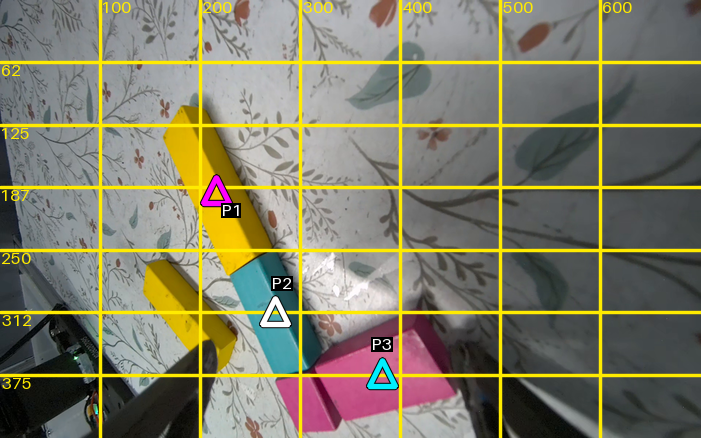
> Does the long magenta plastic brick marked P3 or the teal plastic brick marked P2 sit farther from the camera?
the teal plastic brick
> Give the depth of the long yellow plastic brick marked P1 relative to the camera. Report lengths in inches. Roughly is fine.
5 inches
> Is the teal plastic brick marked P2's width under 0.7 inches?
no
